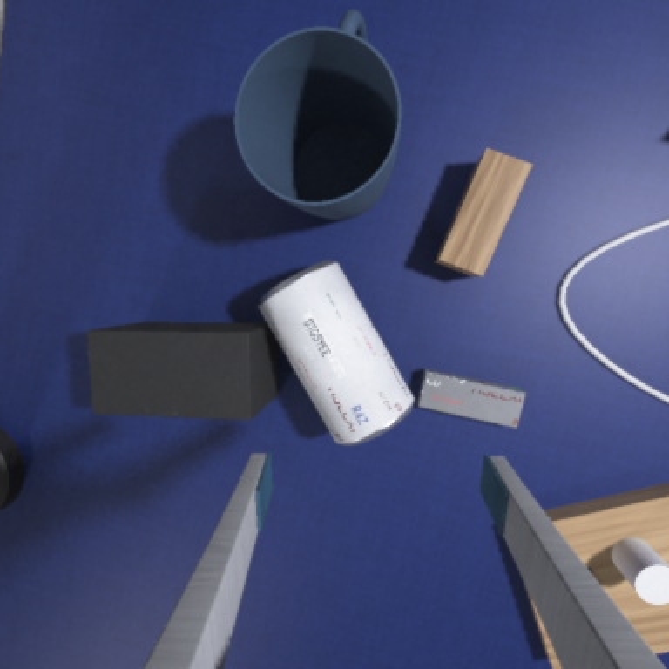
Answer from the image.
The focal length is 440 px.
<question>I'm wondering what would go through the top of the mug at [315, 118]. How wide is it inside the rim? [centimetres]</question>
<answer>approximately 9 cm</answer>
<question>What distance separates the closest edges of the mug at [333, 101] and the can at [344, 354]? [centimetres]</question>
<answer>approximately 3 cm</answer>
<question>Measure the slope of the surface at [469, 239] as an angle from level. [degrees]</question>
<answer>approximately 0 deg</answer>
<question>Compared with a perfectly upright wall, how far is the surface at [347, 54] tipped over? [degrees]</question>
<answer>approximately 2 deg</answer>
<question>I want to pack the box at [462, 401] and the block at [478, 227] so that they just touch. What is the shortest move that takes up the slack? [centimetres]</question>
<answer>approximately 8 cm</answer>
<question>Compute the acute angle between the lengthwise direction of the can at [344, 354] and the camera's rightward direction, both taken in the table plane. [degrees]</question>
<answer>approximately 60 deg</answer>
